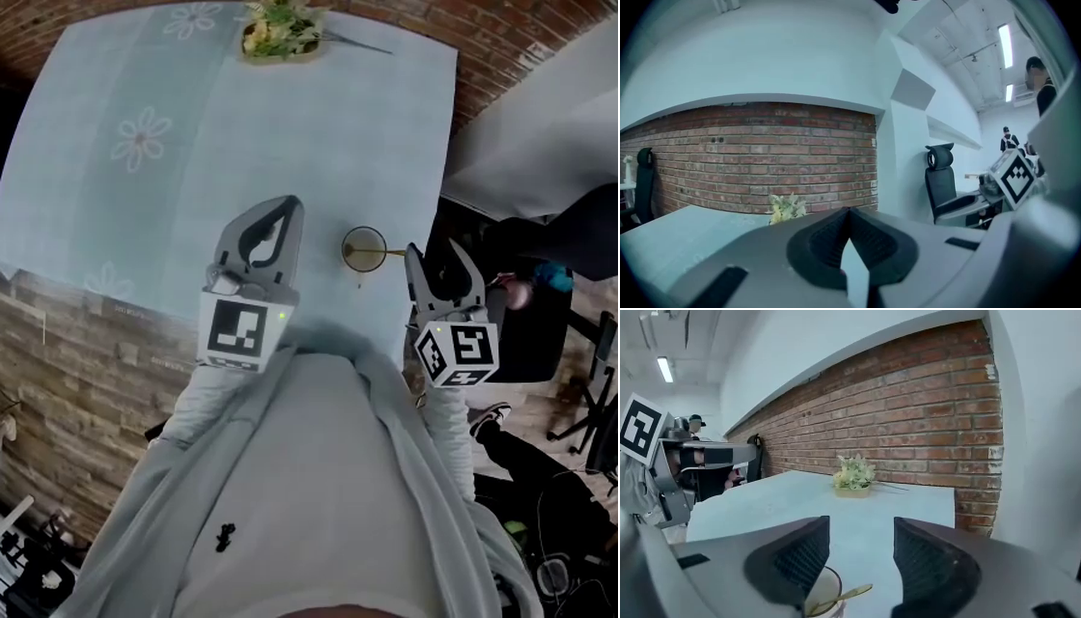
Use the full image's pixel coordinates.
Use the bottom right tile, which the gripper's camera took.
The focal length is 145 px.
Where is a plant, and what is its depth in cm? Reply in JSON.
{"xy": [854, 473], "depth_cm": 60.3}
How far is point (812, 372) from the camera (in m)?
0.805
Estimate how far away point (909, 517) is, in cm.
40.9
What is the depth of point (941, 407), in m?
0.533
